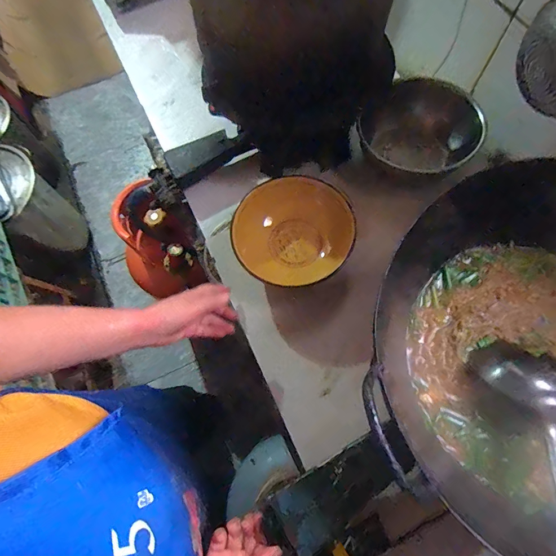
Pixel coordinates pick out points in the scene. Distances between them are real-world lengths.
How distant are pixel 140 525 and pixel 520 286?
0.45 metres

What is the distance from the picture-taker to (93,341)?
1.421 ft

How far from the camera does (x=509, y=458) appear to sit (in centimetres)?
35.1

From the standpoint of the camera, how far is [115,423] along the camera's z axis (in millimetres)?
266

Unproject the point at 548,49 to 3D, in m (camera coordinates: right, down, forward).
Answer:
(0.368, -0.312, 0.474)

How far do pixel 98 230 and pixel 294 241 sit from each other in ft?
4.03

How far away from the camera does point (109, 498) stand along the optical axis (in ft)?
0.73

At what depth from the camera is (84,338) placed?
0.42 metres

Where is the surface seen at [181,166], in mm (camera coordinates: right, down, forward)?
(-192, -223, 696)

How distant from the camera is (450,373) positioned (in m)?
0.38

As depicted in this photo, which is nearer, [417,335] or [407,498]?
[417,335]

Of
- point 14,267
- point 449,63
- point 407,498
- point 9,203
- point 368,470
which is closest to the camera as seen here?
point 368,470

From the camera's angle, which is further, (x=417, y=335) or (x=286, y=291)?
(x=286, y=291)

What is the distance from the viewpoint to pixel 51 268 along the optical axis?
4.808 feet

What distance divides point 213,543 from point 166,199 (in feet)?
1.98

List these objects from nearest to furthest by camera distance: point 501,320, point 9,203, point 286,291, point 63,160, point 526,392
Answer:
point 526,392 < point 501,320 < point 286,291 < point 9,203 < point 63,160

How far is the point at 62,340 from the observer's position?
0.41 m

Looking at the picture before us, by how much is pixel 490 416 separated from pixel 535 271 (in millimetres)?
185

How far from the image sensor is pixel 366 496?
1.444 ft

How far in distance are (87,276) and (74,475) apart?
58.62 inches

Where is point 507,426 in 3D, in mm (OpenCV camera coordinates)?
(239, 155, 363)

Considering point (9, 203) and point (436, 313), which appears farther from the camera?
point (9, 203)

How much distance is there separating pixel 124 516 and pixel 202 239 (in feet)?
1.75
